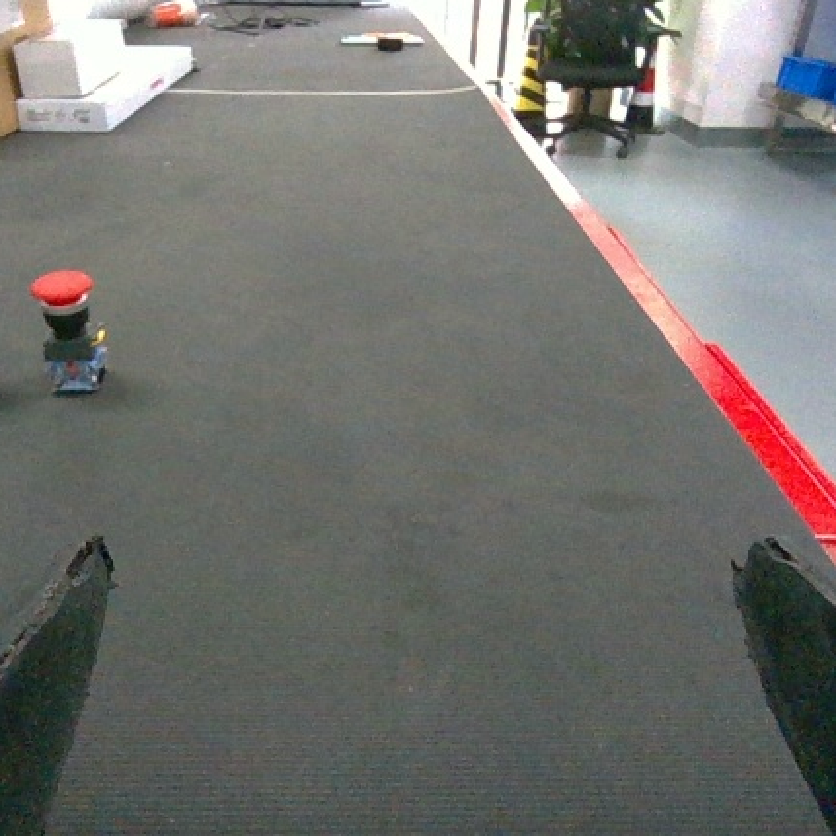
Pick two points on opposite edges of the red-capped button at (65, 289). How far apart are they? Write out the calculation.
True span ≈ 3.8 cm
Opposite edges: (32, 289), (90, 289)
Span in pixels = 90 − 32 = 58 px
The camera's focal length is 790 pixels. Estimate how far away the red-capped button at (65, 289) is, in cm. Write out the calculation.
Distance from the camera = focal length × true span / span in pixels = 790 × 3.8 / 58 = 51.8 cm
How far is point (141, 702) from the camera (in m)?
0.335
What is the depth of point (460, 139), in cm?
115.0
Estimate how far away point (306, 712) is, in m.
0.332
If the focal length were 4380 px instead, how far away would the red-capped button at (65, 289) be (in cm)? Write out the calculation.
Distance from the camera = focal length × true span / span in pixels = 4380 × 3.8 / 58 = 287.0 cm
